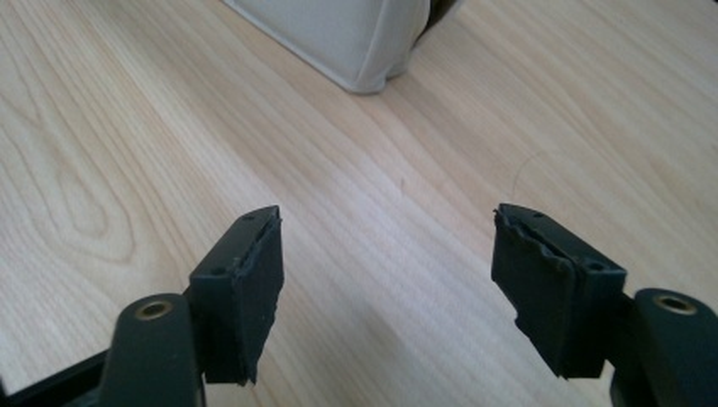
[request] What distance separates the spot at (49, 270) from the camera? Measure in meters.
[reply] 0.119 meters or so.
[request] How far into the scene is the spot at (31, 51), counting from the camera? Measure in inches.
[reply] Depth: 6.0 inches.
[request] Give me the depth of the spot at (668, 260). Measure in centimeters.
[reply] About 18.1 centimeters from the camera.
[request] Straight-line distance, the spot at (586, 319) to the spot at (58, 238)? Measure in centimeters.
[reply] Approximately 15.5 centimeters.
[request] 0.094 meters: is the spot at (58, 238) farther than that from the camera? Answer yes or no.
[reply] Yes.
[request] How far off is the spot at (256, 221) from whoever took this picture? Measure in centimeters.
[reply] It's 8.7 centimeters away.
